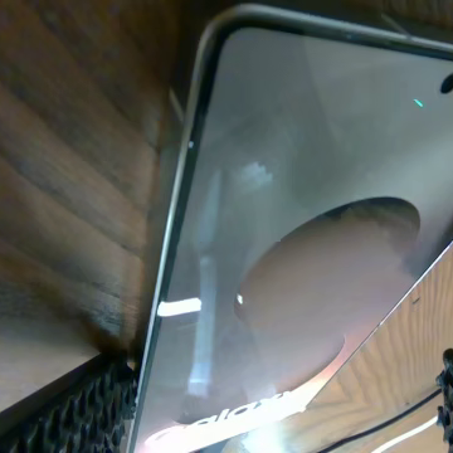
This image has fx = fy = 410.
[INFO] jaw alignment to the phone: 1 inch right, 2 inches up
